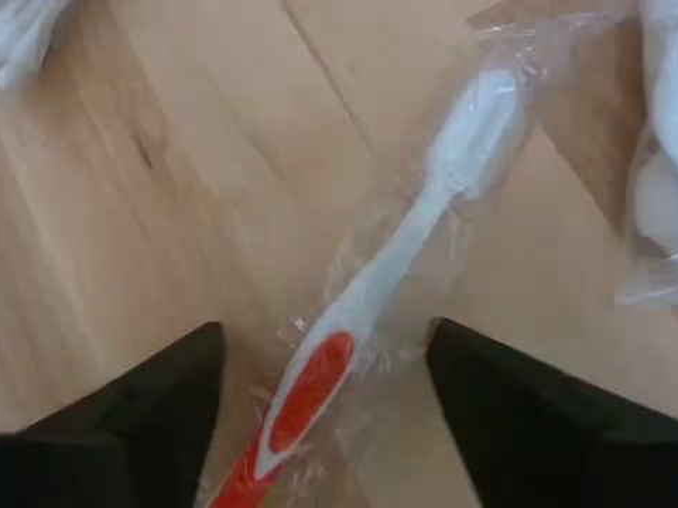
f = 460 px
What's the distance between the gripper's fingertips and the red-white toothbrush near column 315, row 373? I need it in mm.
Estimated at 12 millimetres.
